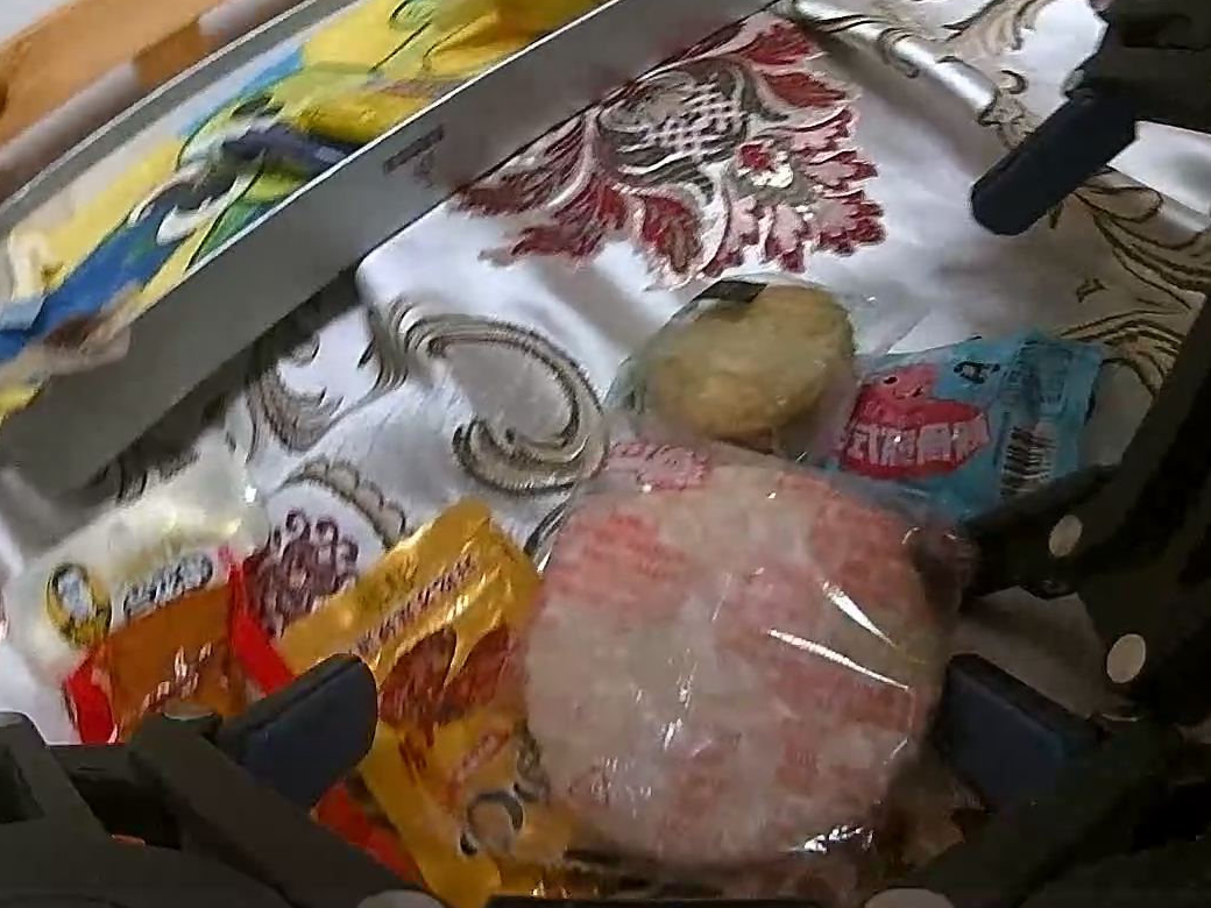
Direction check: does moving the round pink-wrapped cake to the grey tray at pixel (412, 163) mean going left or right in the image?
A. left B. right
A
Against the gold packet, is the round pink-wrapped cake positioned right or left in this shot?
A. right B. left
A
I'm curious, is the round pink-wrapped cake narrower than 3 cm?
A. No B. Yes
A
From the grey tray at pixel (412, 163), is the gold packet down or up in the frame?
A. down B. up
A
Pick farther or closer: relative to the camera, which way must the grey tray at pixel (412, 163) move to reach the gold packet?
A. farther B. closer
B
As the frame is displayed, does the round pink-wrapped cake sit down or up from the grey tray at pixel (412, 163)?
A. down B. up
A
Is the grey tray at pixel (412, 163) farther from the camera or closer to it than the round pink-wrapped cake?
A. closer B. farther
B
